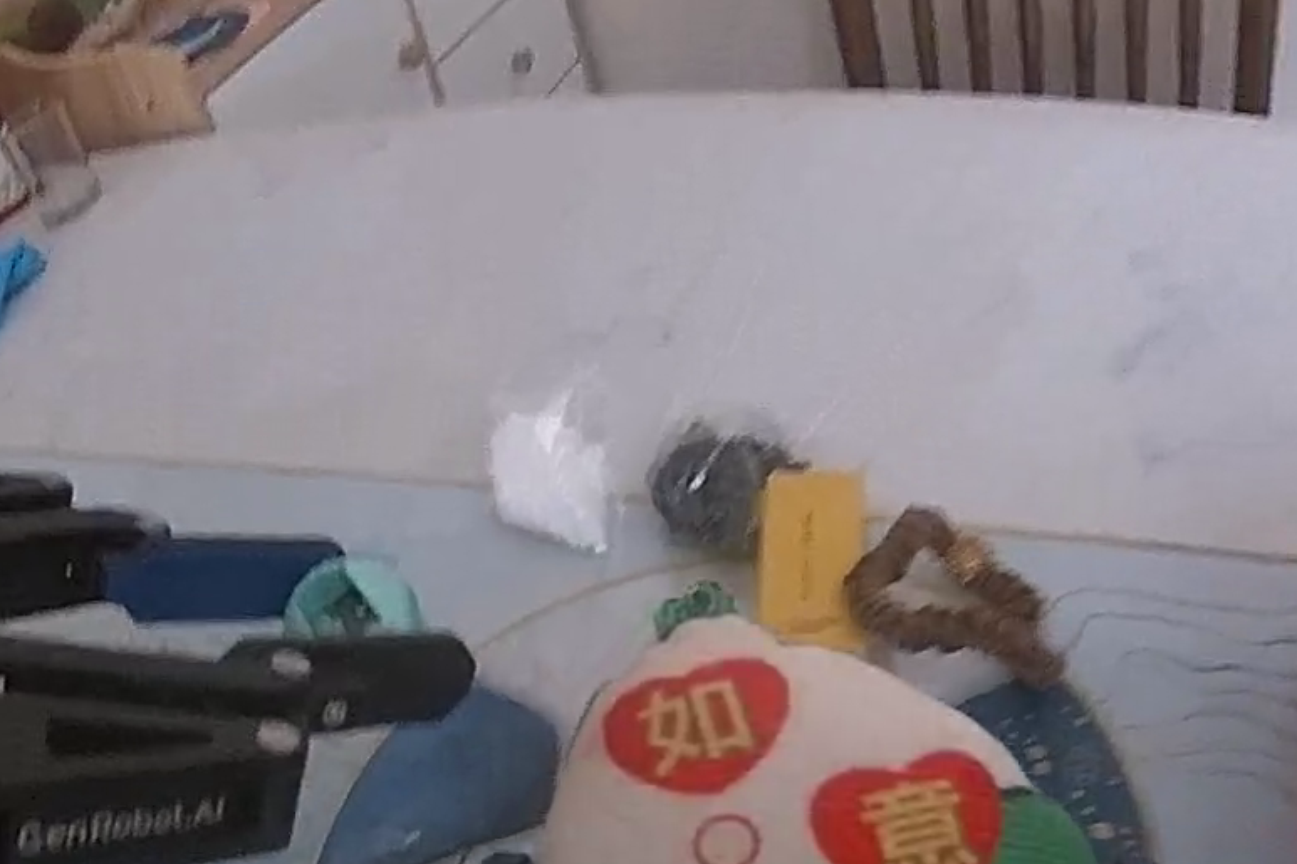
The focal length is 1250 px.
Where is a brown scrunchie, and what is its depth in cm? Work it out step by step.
Position in the image: (1002, 619)
Edge pixels: (865, 553), (1044, 642)
Size in pixels = √((1044 - 865)² + (642 - 553)²) = 200 px
Actual size ≈ 5.6 cm
Depth = focal length × actual size / size in pixels = 1250 × 5.6 / 200 = 35.0 cm
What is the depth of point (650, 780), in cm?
12.6
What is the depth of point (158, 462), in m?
0.51
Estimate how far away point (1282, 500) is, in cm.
39.8
